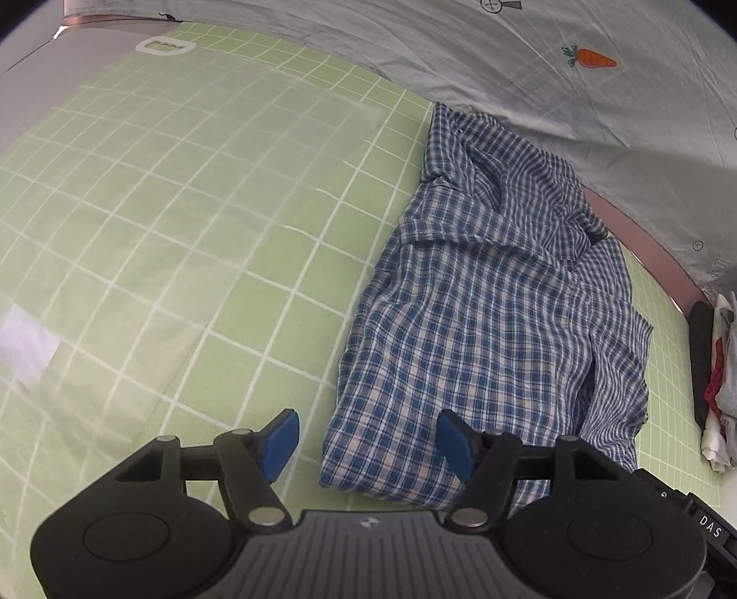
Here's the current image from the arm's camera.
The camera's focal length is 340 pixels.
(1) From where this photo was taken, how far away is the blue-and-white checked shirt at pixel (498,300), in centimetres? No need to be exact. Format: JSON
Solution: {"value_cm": 24}
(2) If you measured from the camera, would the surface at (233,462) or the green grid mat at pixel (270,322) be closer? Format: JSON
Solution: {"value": "surface at (233,462)"}
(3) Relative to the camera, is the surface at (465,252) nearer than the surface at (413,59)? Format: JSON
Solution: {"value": true}
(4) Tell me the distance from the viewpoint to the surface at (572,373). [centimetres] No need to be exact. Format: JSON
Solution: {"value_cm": 22}
